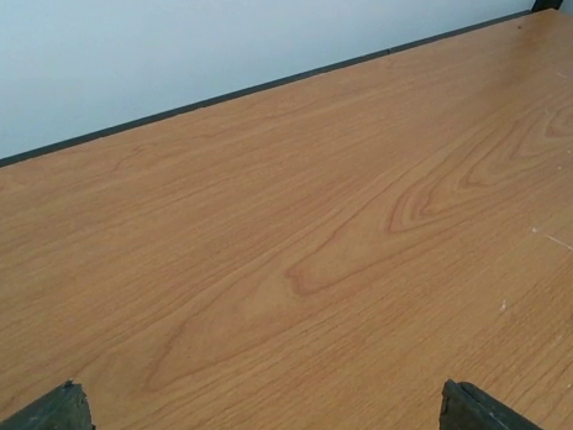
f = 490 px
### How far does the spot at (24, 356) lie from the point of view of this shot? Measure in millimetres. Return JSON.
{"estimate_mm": 239}

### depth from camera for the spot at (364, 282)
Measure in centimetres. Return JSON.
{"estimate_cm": 31.2}

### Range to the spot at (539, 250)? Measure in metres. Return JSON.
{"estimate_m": 0.360}

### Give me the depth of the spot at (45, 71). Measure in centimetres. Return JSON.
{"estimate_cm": 35.9}

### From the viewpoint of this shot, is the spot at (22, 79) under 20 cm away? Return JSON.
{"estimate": false}

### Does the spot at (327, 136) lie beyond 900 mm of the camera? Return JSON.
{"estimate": false}

